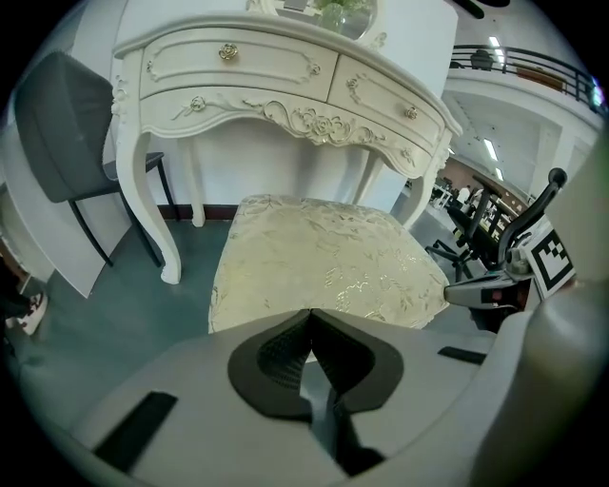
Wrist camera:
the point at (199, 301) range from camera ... 17.9 inches
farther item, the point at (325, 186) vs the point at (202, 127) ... The point at (325, 186)
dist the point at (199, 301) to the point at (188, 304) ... 1.7 inches
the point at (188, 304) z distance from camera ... 17.1 inches
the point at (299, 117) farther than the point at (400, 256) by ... 1.7 inches
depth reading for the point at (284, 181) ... 29.5 inches
